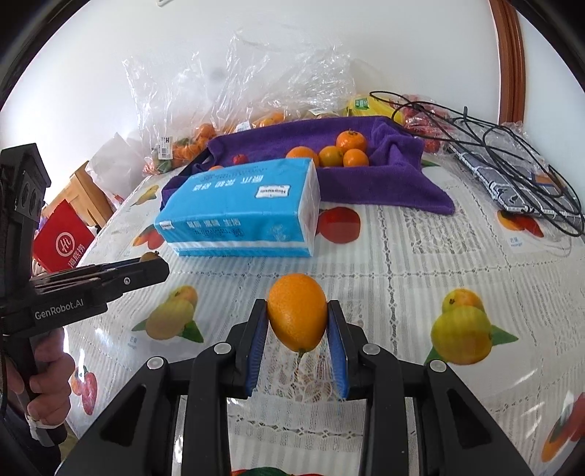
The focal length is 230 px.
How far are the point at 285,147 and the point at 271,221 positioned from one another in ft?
0.845

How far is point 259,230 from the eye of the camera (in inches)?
6.89

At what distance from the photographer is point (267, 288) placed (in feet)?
0.603

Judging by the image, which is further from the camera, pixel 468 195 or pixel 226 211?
pixel 468 195

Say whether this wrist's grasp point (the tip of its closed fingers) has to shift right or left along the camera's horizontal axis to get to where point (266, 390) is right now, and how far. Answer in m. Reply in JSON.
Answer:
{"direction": "left", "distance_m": 0.020}

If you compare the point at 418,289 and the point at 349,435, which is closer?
the point at 349,435

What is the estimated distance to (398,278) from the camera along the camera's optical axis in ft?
0.540

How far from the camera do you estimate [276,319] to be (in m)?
0.102

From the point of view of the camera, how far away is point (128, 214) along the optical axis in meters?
0.364

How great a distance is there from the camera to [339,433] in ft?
0.319

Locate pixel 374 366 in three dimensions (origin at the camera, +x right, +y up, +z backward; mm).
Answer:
(26, -39, -65)

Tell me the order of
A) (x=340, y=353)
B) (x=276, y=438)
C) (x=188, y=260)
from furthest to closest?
(x=188, y=260) → (x=276, y=438) → (x=340, y=353)

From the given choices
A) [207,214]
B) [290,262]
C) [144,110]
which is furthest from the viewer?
[144,110]

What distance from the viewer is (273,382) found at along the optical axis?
0.127 m

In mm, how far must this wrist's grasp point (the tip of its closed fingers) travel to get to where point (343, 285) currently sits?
56

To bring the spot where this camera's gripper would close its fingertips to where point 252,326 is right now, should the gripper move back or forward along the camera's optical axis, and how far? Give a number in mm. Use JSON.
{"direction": "back", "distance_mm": 41}

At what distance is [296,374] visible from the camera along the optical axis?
12.9cm

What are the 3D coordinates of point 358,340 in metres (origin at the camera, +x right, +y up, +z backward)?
(0.024, -0.035, -0.081)

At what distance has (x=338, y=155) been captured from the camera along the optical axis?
260 mm

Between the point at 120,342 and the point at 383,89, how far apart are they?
62.7 centimetres

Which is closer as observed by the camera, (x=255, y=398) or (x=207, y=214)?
(x=255, y=398)

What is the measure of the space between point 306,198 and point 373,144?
8.27 inches

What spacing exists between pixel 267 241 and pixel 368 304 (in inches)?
3.65

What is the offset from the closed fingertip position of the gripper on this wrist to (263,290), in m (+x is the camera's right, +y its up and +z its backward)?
(-0.028, 0.003, -0.054)

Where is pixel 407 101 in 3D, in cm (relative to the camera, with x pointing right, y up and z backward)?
(22.5, 30.0, -34.7)

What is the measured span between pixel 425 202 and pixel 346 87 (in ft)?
0.960

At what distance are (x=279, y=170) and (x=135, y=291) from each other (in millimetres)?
211
